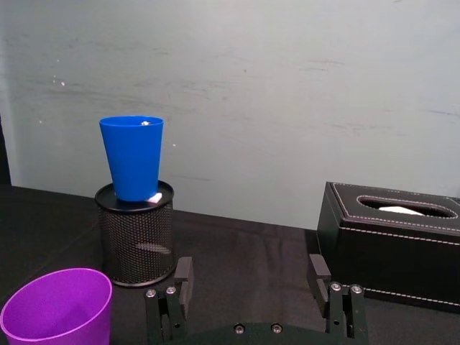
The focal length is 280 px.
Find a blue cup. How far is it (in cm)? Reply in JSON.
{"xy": [131, 158], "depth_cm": 27.2}
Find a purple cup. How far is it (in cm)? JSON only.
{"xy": [58, 313], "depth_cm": 21.1}
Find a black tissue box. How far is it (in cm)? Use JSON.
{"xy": [391, 241], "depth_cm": 29.2}
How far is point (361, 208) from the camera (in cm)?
32.4
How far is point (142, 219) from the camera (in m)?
0.282
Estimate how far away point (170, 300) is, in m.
0.134
